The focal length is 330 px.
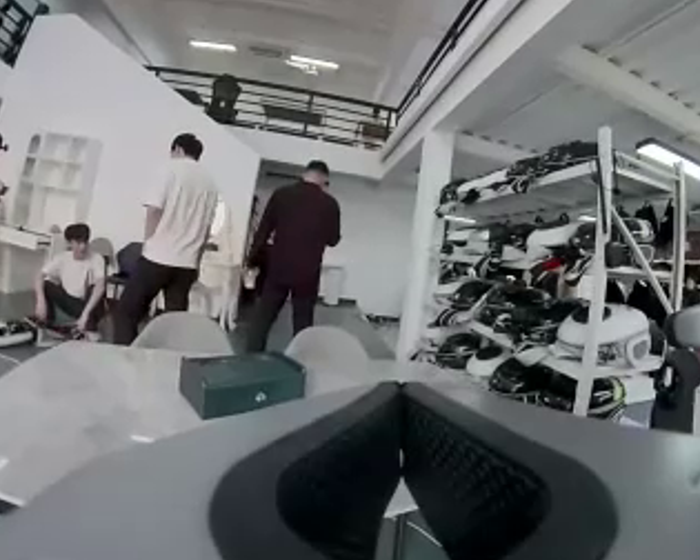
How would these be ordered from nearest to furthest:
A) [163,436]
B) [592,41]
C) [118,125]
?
[163,436], [592,41], [118,125]

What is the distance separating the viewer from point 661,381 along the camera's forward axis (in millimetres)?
929

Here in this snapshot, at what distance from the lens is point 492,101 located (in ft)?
7.372

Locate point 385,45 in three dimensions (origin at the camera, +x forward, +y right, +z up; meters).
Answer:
(6.751, 0.730, 5.577)

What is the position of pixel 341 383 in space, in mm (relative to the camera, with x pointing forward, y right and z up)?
(979, -29, -301)

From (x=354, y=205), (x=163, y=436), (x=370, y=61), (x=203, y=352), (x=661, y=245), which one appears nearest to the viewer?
(x=163, y=436)

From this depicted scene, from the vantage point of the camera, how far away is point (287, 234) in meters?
2.530

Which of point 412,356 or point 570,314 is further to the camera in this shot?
point 412,356

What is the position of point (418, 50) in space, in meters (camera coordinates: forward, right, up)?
(5.718, 1.321, 4.678)

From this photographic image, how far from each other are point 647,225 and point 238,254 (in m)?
3.881

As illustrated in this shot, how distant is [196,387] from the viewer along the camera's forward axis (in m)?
0.694

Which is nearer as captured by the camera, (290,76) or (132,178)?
(132,178)

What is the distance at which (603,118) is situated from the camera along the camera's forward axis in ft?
8.234

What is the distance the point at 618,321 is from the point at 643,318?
15.6cm

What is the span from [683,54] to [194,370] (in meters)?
3.132

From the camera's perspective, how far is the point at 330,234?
2658mm

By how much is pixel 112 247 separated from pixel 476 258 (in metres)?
4.069

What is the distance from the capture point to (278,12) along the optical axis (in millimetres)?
6071

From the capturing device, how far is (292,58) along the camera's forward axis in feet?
24.262

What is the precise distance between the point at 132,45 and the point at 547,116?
8.663m

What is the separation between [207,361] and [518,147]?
425.0 cm

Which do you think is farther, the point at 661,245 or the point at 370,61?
the point at 370,61

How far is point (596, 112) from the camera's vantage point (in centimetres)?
242.6
